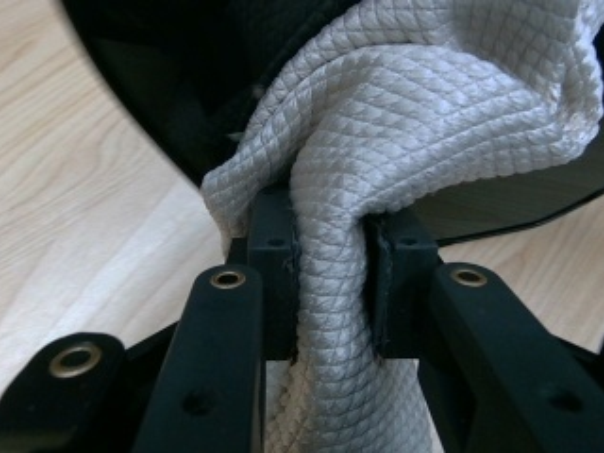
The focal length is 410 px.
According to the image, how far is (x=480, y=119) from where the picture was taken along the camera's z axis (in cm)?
7.9

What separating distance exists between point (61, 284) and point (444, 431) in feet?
0.446

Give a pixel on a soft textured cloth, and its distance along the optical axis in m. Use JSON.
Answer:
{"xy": [423, 121], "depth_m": 0.081}

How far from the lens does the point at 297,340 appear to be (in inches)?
3.44

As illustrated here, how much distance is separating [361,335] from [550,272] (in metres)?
0.122

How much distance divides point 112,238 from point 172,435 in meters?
0.127

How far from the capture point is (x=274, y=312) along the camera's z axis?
0.275 ft

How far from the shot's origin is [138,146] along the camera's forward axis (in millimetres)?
175

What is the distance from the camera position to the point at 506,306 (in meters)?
0.068

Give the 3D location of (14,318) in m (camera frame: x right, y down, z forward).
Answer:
(-0.101, 0.032, 0.140)

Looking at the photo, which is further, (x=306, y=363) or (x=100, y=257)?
(x=100, y=257)

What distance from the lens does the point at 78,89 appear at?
0.603 ft

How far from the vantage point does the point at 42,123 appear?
0.572 feet

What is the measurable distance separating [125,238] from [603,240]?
0.201m

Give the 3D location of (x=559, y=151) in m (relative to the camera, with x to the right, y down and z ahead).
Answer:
(0.050, -0.014, 0.079)

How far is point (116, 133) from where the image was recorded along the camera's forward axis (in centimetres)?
17.6

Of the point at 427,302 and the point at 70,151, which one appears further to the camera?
the point at 70,151

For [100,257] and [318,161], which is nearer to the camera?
[318,161]
